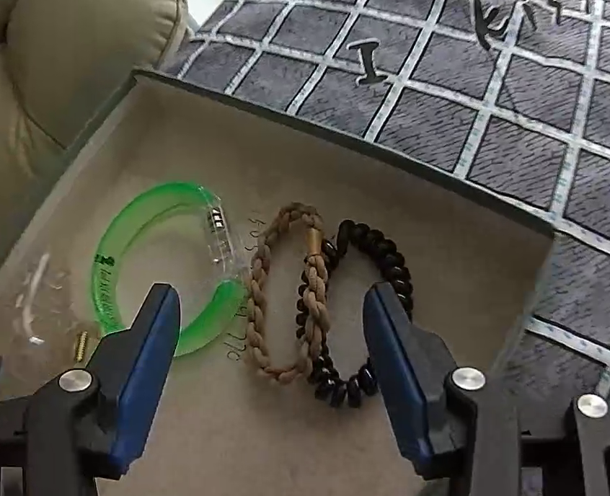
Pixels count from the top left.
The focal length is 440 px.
Does the point at (349, 414) lie beyond 35 centimetres of the camera? True or false?
false

Camera distance of the point at (222, 299) (cm)?
about 16.4 centimetres

Does the camera see the point at (420, 255) at a greater distance than the point at (161, 42)? True or false?
false

What's the distance to the point at (323, 36) from the camera position (cm)?
about 21.8 centimetres

